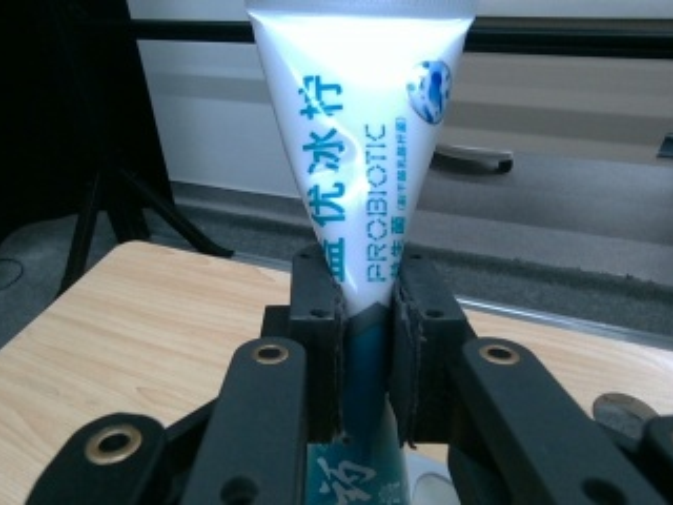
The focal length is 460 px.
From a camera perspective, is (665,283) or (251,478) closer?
(251,478)

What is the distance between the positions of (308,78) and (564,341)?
419mm

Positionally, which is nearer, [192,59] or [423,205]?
[192,59]

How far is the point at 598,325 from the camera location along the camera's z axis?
1.19m

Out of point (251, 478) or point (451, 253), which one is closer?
point (251, 478)

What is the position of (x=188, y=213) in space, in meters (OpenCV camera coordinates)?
(-0.551, -0.145, 1.674)

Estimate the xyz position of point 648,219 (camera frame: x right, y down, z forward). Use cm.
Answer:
(101.1, -10.6, 151.9)

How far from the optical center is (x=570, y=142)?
1.22 metres

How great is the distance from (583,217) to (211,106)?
1.27 m

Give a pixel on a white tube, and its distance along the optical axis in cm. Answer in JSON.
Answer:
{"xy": [360, 158], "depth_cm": 8.0}

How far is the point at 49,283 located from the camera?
4.610 feet

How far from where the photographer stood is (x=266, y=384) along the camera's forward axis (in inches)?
2.49

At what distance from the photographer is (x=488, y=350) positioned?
2.84 inches

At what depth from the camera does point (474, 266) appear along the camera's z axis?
4.551ft

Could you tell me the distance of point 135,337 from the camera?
44.1cm

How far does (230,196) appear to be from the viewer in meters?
1.66

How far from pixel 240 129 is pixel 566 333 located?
126.1 centimetres
